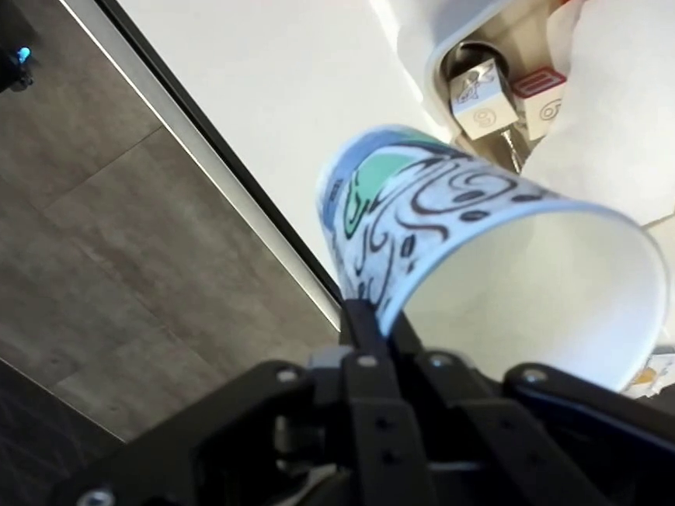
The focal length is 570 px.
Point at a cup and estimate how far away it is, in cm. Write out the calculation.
Location: (520, 270)
Edges: (318, 199), (656, 337)
Apparent size = √((656 − 318)² + (337 − 199)²) = 365 px
True size ≈ 12.3 cm
Depth = focal length × true size / apparent size = 570 × 12.3 / 365 = 19.2 cm
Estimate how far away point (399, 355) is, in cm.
13.8
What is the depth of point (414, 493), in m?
0.079
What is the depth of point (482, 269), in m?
0.220
